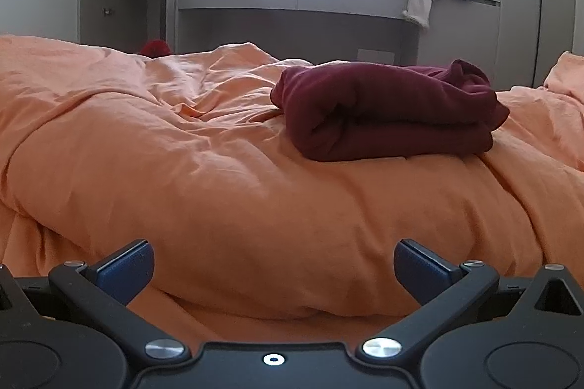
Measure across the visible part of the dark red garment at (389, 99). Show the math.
Actual span ≈ 7.7 cm
Opposite edges: (388, 65), (392, 157)
Span in pixels = √((392 - 388)² + (157 - 65)²) = 92 px
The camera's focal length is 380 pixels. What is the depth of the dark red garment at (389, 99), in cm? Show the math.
Distance = focal length · actual span / span in pixels = 380 · 7.7 / 92 = 31.8 cm
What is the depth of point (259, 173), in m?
0.286
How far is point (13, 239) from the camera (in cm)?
29.7
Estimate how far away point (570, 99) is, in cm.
56.6
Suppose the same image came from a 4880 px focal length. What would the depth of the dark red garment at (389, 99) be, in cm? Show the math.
Distance = focal length · actual span / span in pixels = 4880 · 7.7 / 92 = 408.4 cm
